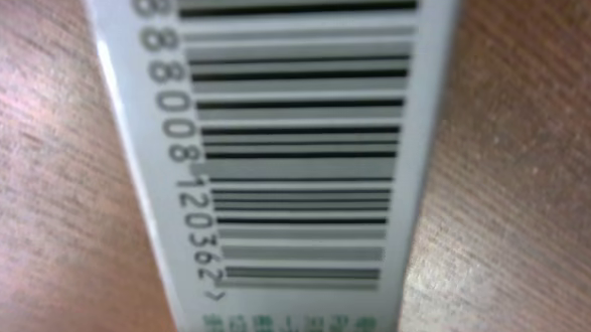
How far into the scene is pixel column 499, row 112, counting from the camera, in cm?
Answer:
7.1 cm.
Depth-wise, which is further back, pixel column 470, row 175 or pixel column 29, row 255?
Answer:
Pixel column 29, row 255.
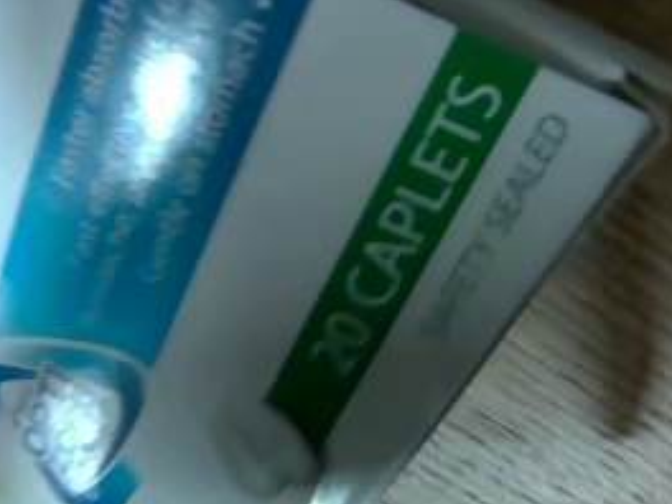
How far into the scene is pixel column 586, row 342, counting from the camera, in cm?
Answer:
9.9 cm.
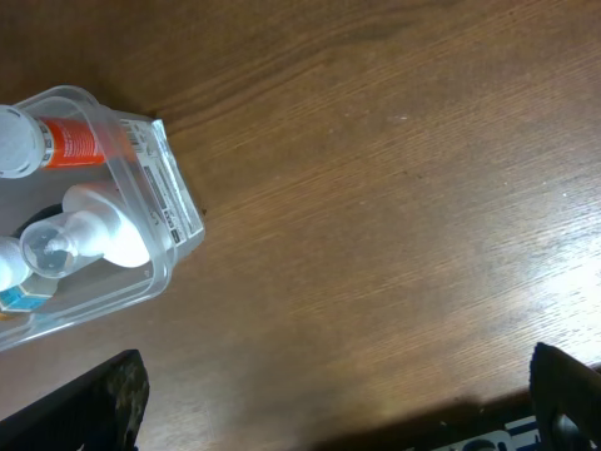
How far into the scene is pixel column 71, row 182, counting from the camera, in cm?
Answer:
35.6 cm.
